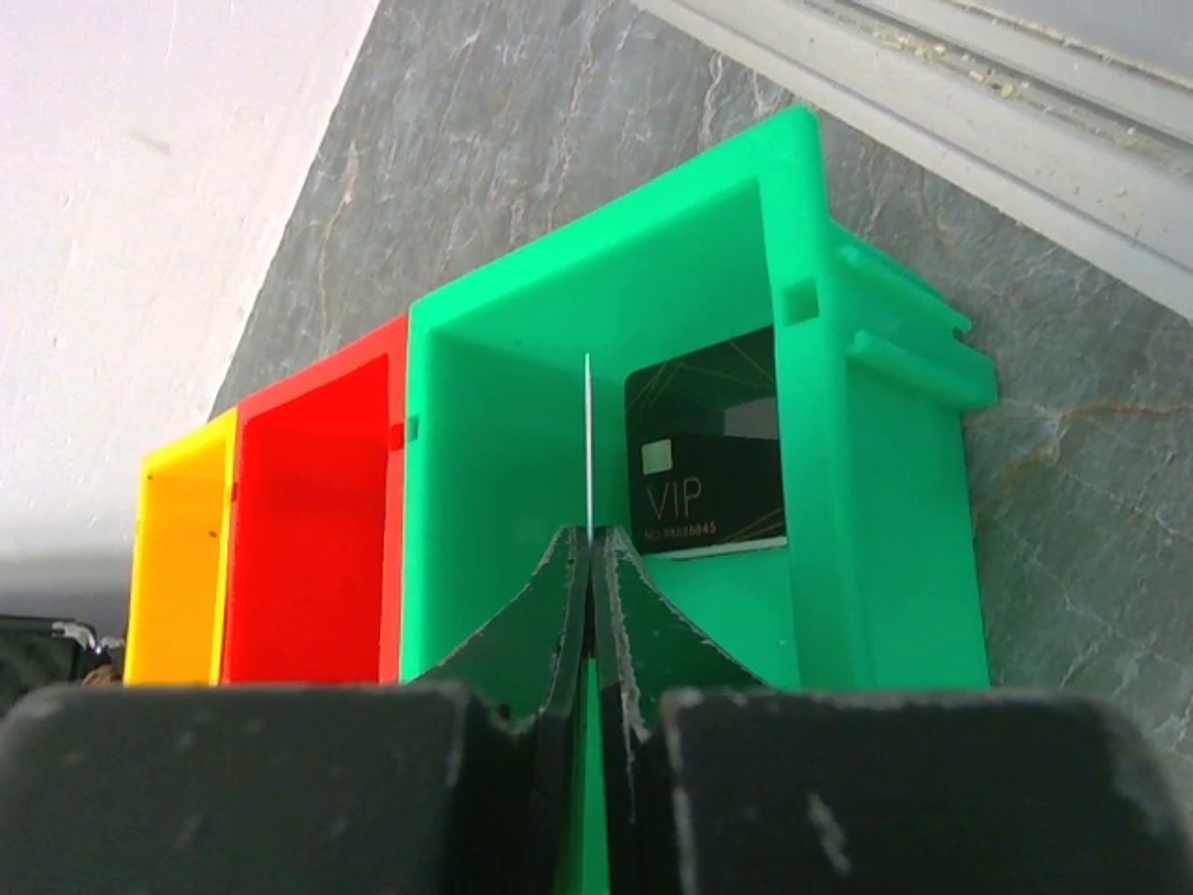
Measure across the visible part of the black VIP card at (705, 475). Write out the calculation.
Physical size ≈ 5.4 cm
Endpoints: (697, 352), (710, 551)
Size in the image = √((710 - 697)² + (551 - 352)²) = 199 px
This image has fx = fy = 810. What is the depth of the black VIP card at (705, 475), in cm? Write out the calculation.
Depth = focal length · physical size / size in the image = 810 · 5.4 / 199 = 22.0 cm
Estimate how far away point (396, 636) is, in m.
0.20
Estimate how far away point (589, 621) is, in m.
0.10
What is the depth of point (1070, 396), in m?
0.17
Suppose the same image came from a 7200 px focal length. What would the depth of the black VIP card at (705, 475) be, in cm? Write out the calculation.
Depth = focal length · physical size / size in the image = 7200 · 5.4 / 199 = 195.4 cm
